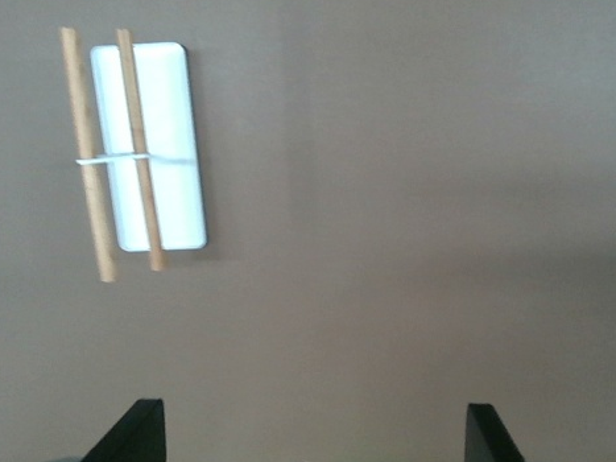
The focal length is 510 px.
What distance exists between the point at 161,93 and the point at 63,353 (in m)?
0.37

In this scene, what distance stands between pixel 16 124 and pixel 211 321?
0.33 meters

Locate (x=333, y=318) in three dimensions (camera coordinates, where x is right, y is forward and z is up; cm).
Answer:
(3.3, 65.5, -11.3)

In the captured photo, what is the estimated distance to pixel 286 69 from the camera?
594mm

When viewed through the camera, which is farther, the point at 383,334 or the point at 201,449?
the point at 201,449

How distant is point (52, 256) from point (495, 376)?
591 mm

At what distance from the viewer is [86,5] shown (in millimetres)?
599

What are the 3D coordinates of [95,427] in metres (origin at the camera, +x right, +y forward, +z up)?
(-0.290, 0.717, -0.269)

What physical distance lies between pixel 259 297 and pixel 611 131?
472mm

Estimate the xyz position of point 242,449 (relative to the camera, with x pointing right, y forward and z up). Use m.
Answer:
(-0.090, 0.707, -0.301)

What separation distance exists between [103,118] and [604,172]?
1.961ft

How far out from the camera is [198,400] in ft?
2.28

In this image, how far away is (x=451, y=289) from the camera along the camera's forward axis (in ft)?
2.08

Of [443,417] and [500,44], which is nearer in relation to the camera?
[500,44]

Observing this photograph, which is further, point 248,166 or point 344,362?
point 344,362

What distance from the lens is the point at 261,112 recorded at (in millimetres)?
607

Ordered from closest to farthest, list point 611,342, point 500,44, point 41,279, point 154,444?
point 154,444 → point 500,44 → point 611,342 → point 41,279

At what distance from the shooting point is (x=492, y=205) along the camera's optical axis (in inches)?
23.87

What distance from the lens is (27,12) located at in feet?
1.99

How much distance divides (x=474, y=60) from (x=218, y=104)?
0.30 metres

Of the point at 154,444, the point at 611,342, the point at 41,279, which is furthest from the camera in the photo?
the point at 41,279

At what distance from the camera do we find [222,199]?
2.078 feet

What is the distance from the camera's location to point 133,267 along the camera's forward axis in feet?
2.17
